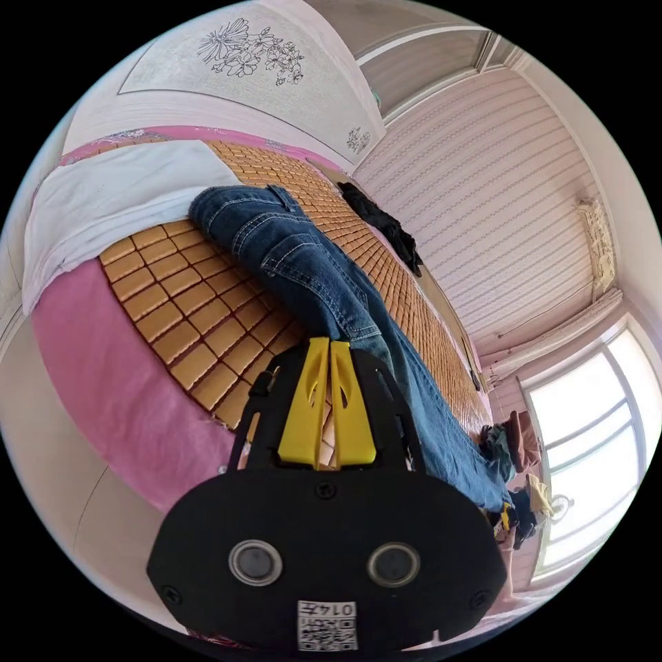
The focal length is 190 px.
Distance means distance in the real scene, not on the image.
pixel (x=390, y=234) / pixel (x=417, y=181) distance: 1.18 meters
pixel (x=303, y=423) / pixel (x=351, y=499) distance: 0.03 meters
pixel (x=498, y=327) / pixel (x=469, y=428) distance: 2.07 meters
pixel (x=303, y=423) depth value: 0.07 meters
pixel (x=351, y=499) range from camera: 0.04 meters
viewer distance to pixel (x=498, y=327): 1.99 meters
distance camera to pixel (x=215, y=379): 0.17 meters
